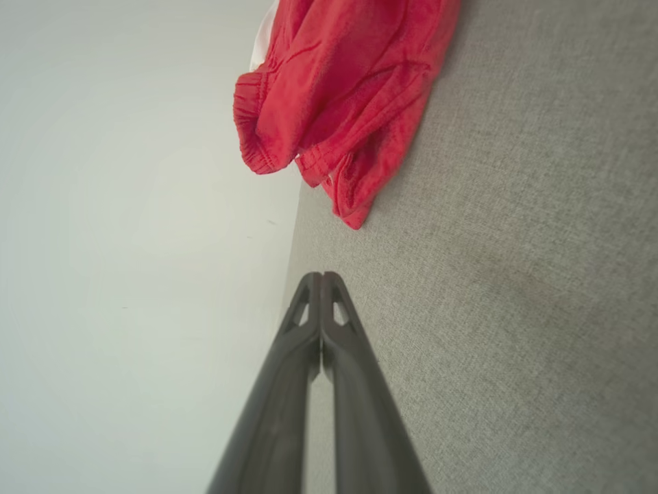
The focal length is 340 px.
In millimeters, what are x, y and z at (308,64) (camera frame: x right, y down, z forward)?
(-12, -104, 190)

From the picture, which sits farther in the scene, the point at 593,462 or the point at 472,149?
the point at 472,149

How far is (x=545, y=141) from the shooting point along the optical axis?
0.406ft

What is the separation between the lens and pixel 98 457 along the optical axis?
0.738 meters

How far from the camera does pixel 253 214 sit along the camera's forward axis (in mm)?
570

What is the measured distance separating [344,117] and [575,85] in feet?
0.426

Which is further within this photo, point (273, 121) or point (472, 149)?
point (273, 121)

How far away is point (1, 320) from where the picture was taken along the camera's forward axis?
0.544 metres

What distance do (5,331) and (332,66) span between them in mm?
703

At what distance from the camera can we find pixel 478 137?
0.508 ft

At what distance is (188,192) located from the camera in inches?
20.68

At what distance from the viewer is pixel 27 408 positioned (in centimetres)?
63.3

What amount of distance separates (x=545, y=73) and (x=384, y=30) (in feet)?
0.311

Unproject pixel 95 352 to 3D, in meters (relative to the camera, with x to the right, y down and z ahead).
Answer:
(-0.428, 0.194, 0.614)

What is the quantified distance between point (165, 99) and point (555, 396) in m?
0.525

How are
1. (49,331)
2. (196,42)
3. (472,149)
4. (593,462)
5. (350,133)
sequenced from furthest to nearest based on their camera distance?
(49,331), (196,42), (350,133), (472,149), (593,462)

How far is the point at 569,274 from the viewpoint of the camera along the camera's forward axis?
11.4 centimetres

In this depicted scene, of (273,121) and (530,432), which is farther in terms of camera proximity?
(273,121)

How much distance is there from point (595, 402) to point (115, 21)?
568 mm

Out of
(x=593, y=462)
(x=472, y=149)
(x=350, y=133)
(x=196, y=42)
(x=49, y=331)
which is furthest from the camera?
(x=49, y=331)

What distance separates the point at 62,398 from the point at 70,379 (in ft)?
0.186

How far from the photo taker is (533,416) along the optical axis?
12.2cm

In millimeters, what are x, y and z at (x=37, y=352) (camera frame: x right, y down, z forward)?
(-517, 187, 586)
